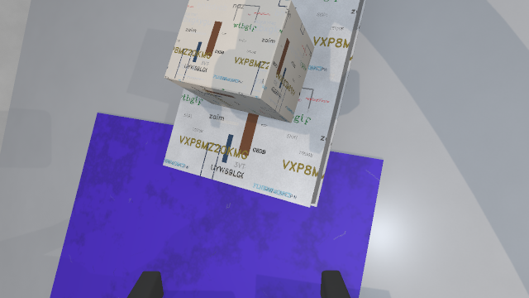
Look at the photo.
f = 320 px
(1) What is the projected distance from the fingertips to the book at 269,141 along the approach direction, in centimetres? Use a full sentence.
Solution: Projected onto the approach axis, the distance from the fingertips to the book at 269,141 comes to 11.5cm.
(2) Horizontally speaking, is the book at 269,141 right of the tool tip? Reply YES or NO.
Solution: YES.
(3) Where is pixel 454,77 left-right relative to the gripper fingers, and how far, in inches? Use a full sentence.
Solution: Seen from the wrist camera, pixel 454,77 is offset from the fingertips by 5.2in right.
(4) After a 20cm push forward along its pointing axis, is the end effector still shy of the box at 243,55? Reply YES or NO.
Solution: NO.
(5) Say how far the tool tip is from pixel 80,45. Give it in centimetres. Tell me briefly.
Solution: Straight-line range from the fingertips to pixel 80,45: 34.3cm.
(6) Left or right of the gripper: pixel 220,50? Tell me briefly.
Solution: Relative to the gripper, pixel 220,50 is on the left.
